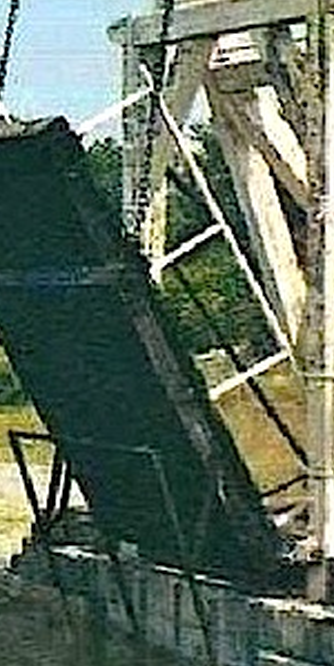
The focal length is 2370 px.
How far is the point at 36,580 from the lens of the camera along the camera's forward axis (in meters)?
17.3

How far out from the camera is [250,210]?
1561 centimetres

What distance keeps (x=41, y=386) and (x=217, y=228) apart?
167 centimetres

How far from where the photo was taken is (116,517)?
52.3 ft

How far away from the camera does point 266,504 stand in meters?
14.8

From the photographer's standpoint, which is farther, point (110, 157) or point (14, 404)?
point (110, 157)

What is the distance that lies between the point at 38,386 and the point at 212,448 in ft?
6.07

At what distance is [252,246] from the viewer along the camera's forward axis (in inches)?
621

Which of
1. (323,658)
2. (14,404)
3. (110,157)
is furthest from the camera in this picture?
(110,157)

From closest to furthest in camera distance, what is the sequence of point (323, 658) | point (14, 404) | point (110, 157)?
point (323, 658)
point (14, 404)
point (110, 157)

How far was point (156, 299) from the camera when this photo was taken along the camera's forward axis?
46.4 ft

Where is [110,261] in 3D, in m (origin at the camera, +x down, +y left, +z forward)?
(-0.42, 0.34, 14.10)

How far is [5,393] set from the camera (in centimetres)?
3276

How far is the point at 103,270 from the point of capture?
46.1 feet

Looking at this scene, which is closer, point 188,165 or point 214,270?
point 188,165

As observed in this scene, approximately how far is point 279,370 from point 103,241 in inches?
176

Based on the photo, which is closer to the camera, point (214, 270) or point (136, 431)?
point (136, 431)

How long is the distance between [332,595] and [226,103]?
3473 mm

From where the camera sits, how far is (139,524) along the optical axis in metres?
15.8

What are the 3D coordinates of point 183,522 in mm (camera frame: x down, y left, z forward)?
(1206, -107, 15224)

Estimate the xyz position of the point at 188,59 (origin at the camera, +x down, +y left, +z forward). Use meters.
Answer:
(-1.81, -0.14, 15.64)

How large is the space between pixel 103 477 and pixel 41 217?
213 cm

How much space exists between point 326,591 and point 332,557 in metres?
0.20
